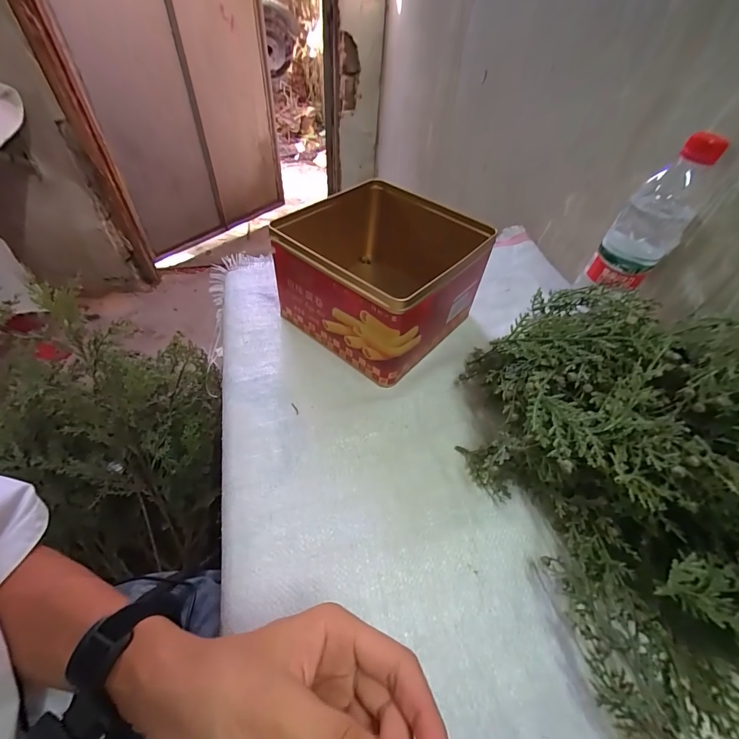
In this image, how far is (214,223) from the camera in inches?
74.50

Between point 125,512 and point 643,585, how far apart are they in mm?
781

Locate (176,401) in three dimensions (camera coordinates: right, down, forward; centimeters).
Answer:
(-37.0, 6.1, 69.8)

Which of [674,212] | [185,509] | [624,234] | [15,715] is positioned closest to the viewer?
[15,715]

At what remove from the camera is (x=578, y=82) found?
34.85 inches

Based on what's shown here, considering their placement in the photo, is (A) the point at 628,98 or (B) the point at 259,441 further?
(A) the point at 628,98

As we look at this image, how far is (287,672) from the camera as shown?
0.175 m

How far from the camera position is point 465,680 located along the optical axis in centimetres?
24.3

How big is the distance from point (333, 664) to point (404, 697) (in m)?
0.040

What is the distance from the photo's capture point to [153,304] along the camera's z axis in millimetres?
1636

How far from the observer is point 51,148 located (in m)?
1.207

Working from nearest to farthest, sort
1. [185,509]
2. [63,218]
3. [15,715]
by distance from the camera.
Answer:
[15,715] → [185,509] → [63,218]

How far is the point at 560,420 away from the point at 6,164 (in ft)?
5.686

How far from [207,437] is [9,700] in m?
0.478

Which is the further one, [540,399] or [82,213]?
[82,213]

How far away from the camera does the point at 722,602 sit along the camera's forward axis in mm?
226

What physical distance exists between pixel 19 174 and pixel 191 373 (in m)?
1.177

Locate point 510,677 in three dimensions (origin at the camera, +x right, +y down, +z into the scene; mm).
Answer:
(95, 208, 245)

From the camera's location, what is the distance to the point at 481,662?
0.820ft

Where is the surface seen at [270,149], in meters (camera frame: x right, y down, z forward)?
(-0.531, -1.174, 1.945)

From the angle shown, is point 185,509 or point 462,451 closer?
point 462,451

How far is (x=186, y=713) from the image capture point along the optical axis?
0.167 meters

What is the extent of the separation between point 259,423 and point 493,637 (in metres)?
0.261
